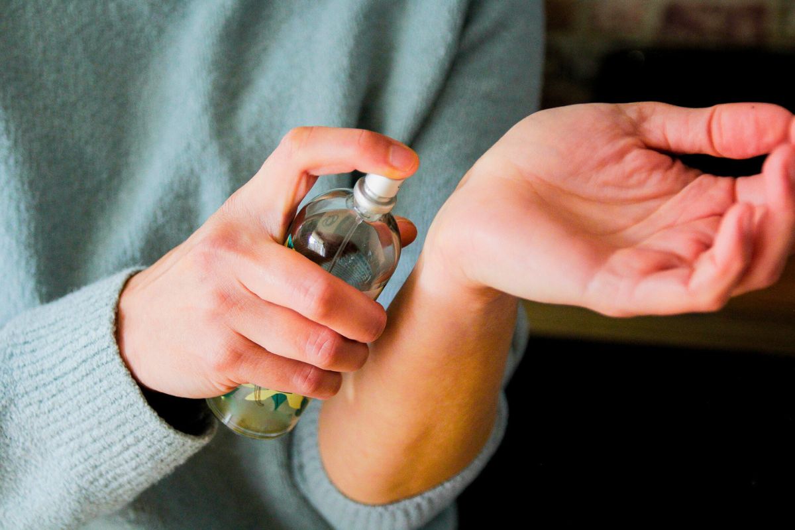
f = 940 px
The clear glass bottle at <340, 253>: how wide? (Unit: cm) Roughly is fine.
5
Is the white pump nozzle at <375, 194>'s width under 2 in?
Yes.
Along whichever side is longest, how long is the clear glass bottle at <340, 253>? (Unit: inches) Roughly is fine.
6
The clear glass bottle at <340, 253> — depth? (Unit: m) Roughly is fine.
0.47
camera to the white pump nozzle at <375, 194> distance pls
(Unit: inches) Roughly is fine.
17
